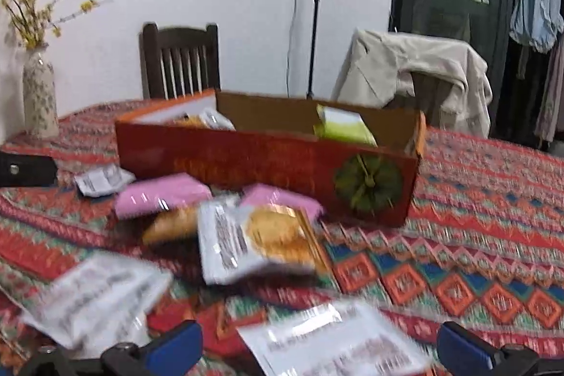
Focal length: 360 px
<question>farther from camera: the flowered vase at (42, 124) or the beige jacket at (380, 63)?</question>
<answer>the beige jacket</answer>
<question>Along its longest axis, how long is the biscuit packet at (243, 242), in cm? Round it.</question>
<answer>8 cm</answer>
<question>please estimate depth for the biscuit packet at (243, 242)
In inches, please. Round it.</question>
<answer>9 in</answer>
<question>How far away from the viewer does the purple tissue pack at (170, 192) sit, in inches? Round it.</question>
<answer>10 in</answer>
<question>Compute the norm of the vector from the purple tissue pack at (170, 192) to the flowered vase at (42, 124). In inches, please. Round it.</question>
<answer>21 in</answer>
